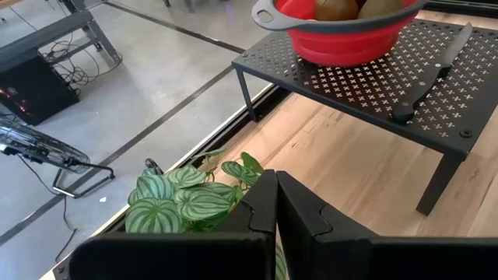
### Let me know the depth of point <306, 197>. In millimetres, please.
Around 78 mm.

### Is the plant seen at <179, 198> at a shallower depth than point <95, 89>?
Yes.

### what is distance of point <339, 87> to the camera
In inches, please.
Around 12.2 in.

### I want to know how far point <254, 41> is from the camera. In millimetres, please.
Around 2464 mm.

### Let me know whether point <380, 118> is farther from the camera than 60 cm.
No.

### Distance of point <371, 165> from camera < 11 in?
No.

